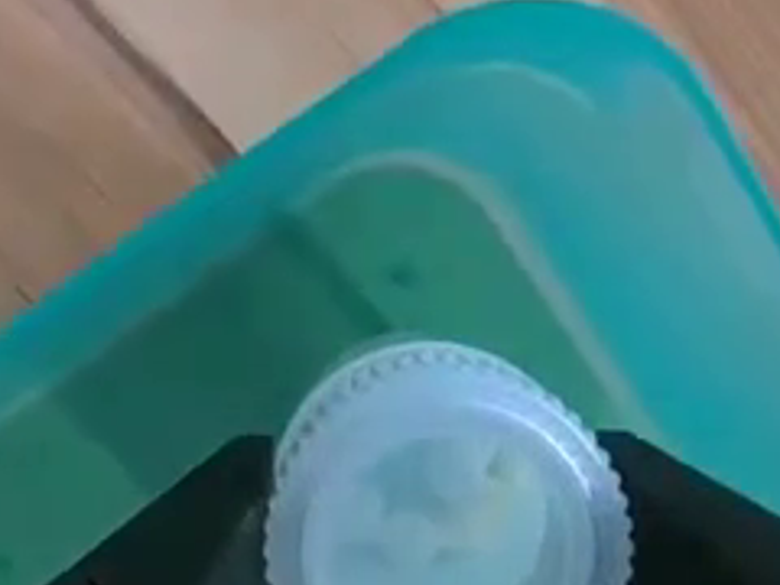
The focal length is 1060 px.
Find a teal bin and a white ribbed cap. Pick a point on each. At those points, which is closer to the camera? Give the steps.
Teal bin: pixel (567, 53), depth ≈ 15.8 cm
White ribbed cap: pixel (446, 537), depth ≈ 8.7 cm
Depths: 8.7 < 15.8
Closer to the camera: white ribbed cap
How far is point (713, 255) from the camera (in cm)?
16.2
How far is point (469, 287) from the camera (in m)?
0.160
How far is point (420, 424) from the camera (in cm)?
8.6
